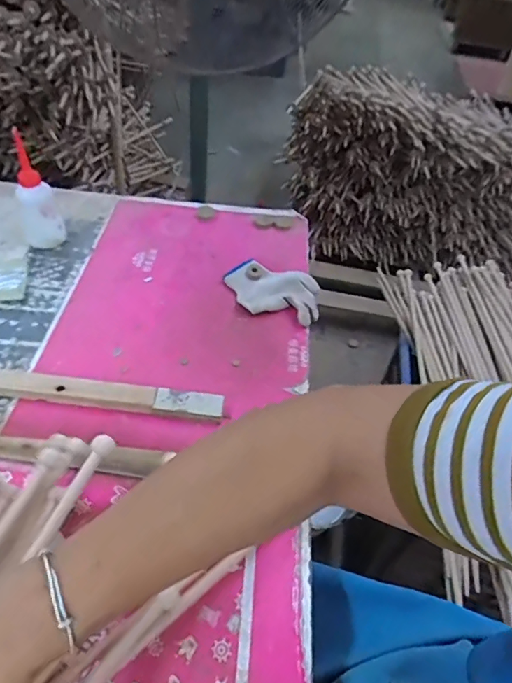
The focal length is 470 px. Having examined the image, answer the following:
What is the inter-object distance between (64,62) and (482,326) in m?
1.09

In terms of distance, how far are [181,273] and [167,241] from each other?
87mm

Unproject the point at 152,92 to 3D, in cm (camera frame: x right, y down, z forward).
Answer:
(-48.1, -115.1, 218.5)

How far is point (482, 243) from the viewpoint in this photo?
62.45 inches

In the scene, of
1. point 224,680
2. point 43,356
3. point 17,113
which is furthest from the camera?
point 17,113

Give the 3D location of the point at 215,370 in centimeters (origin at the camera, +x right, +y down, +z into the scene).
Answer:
(-5.3, 3.8, 61.6)

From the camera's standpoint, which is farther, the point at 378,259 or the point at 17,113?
the point at 378,259

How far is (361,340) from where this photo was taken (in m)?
1.51

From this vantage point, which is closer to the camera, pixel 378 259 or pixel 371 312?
pixel 371 312

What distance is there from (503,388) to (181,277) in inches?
22.32

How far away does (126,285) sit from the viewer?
0.72 meters

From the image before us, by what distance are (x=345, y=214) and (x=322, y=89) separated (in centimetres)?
39.4

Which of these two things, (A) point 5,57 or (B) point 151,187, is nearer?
(A) point 5,57

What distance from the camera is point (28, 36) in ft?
3.44

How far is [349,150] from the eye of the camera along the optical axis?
4.957ft

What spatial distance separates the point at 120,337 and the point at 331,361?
3.217ft

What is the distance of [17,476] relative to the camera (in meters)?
0.50

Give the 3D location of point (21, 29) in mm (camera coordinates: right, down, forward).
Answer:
(-525, -697, 1056)

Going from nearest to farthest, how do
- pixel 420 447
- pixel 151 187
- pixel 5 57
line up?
pixel 420 447 → pixel 5 57 → pixel 151 187

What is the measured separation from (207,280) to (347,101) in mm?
929

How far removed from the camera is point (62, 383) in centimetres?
56.0

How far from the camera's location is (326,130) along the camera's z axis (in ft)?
4.77

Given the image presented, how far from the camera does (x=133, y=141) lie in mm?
1718
